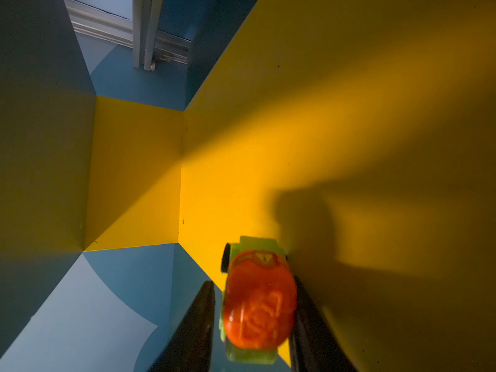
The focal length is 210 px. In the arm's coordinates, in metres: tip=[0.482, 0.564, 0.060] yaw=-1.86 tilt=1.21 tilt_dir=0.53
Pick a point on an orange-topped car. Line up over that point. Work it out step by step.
Orange-topped car: pixel (259, 309)
Where the gripper would land: (284, 283)
Offset right in the picture ≈ 0.028 m, ignoring height (the point only appears left of the landing spot because of the viewpoint)
Offset up in the picture ≈ 0.002 m
Picture right, in the arm's axes = (cos(yaw), sin(yaw)) = (cos(-1.86), sin(-1.86)) = (-0.285, -0.958)
Picture up, in the arm's axes = (-sin(yaw), cos(yaw)) = (0.958, -0.285)
Move = offset right × picture right + offset up × picture up = 0.028 × (-0.285, -0.958) + 0.002 × (0.958, -0.285) = (-0.006, -0.027) m
Target = tip + move = (0.482, 0.564) + (-0.006, -0.027) = (0.476, 0.537) m
Distance to move = √((-0.006)² + (-0.027)²) = 0.028 m
Lined up before the move (within 0.02 m)? 0.028 ≥ 0.02, so no
